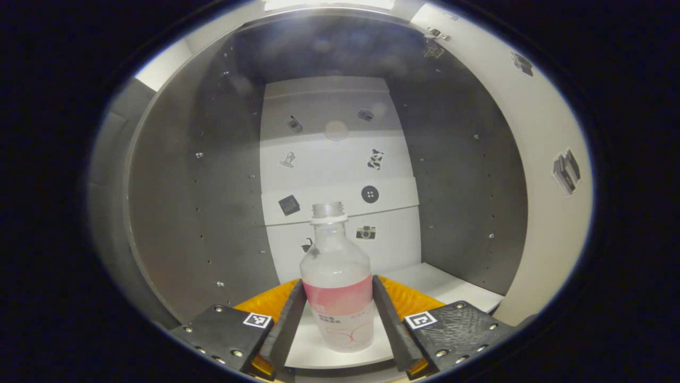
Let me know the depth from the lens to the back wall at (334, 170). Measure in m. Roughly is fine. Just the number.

0.39

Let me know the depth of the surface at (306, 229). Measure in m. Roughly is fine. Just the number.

0.37

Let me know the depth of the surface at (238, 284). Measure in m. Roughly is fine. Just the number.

0.18

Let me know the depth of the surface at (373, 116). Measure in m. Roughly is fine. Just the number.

0.41

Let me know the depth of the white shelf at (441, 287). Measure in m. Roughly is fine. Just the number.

0.24

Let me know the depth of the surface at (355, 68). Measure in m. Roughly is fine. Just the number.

0.37

